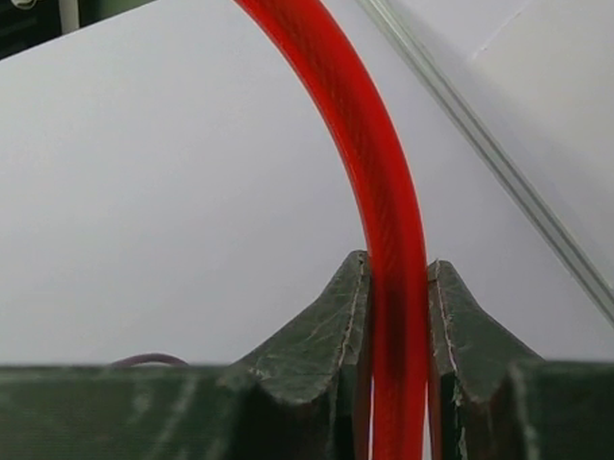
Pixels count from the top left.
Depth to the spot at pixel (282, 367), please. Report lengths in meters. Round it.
0.08 m
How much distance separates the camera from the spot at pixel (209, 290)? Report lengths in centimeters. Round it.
79 cm
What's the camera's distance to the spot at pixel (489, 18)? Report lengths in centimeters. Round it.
83 cm
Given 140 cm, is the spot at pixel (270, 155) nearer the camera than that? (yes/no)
Yes
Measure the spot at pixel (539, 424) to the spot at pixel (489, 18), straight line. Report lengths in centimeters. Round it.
90 cm
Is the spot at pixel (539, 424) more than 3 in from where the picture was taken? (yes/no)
No
